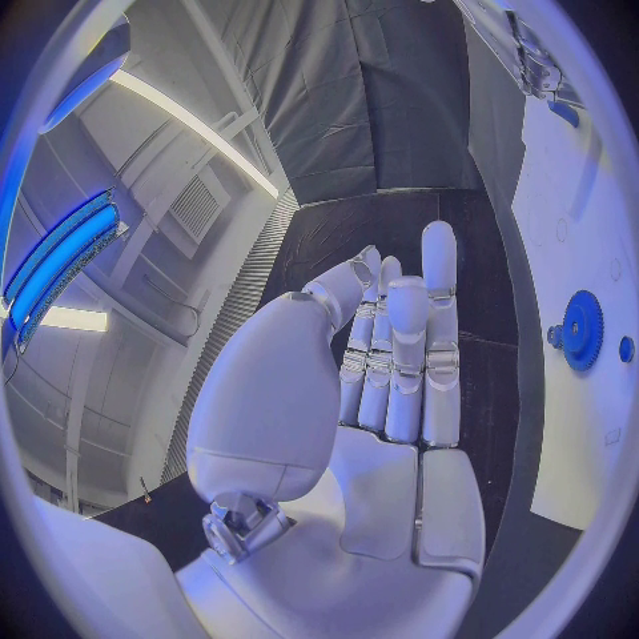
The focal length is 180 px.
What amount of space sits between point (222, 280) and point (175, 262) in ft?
1.668

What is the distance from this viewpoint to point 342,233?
103.8cm

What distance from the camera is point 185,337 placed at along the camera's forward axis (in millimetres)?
1325

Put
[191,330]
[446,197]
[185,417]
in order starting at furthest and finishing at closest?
[191,330], [185,417], [446,197]

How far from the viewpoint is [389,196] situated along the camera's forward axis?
3.310 feet

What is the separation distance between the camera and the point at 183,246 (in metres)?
1.359

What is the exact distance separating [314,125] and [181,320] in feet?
5.341

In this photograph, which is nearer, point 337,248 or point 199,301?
point 337,248

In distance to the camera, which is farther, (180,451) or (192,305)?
(192,305)

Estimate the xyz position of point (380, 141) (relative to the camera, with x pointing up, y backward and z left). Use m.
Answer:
(0.828, -0.827, -0.333)

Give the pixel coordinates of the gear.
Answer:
(582, 330)

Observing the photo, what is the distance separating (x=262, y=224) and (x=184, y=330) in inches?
44.73

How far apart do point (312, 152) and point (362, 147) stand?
352 mm

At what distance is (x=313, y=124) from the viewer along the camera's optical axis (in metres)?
0.878

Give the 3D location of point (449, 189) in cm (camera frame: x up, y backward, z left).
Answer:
(63.4, -83.3, -77.0)

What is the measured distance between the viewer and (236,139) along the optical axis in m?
1.588

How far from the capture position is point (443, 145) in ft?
2.187

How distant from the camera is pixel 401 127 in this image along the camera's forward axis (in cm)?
71.1
